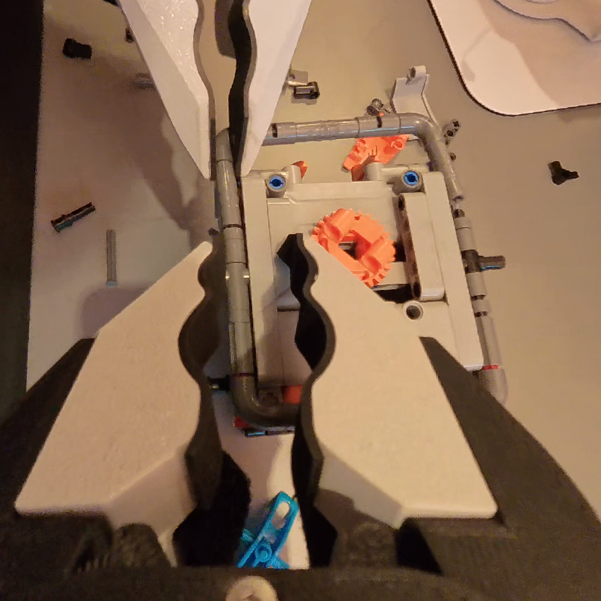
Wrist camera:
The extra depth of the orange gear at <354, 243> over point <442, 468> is 8.9 cm.
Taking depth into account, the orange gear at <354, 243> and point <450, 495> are 10.5 cm apart.
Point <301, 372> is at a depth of 14.1 cm.
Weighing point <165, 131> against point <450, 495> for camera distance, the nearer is point <450, 495>.
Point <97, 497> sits 6.2 cm from the camera.
